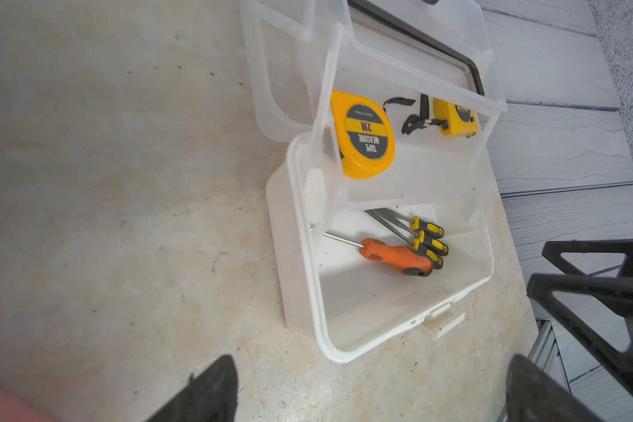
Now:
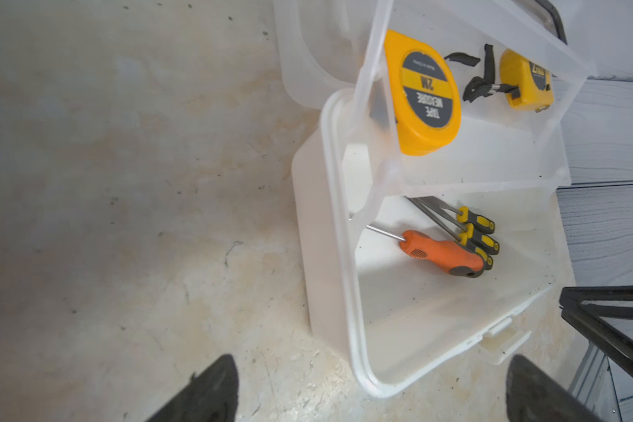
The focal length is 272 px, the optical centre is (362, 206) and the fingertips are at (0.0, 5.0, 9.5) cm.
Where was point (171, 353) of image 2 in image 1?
[171, 343]
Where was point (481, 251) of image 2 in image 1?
[431, 253]
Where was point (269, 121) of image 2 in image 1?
[246, 154]
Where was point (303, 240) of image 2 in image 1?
[276, 250]
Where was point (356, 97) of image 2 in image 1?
[312, 139]
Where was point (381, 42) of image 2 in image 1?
[328, 102]
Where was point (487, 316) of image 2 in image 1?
[430, 303]
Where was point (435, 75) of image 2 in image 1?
[373, 120]
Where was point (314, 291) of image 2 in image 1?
[287, 290]
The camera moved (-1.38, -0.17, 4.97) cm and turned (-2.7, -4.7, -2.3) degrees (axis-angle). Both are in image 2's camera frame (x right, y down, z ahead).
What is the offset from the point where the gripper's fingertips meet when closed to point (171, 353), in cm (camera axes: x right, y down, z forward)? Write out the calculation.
In image 1: (171, 343)
Lens distortion: small
Without the rotation = (171, 343) rotated by (2.7, 4.7, 2.3) degrees = (201, 314)
Parallax in y = 314 - 353 = -39 px
Pixels from centre = 314 - 206 = 108 px
Depth = (focal length × move down - pixels from centre × move ahead) / parallax = (272 × (-0.17) - 108 × 4.97) / (-39) = (-46.24 - 536.76) / (-39) = -583 / (-39) = 14.9 cm
Right of the camera ≈ -10.5 cm
Down from the camera ≈ 7.5 cm
From the fingertips = (right, down, depth) - fingertips = (-10.5, 7.5, 14.9) - (0.0, 5.0, 9.5) = (-10.5, 2.5, 5.4) cm
Between the fingers? no
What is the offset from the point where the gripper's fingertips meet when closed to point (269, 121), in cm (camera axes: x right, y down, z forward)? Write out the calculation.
In image 1: (246, 154)
Lens distortion: small, but non-square pixels can throw off triangulation
Depth by eye ≈ 18.9 cm
Right of the camera ≈ -6.5 cm
Down from the camera ≈ -5.6 cm
From the fingertips = (right, down, depth) - fingertips = (-6.5, -5.6, 18.9) - (0.0, 5.0, 9.5) = (-6.5, -10.6, 9.4) cm
Between the fingers? no
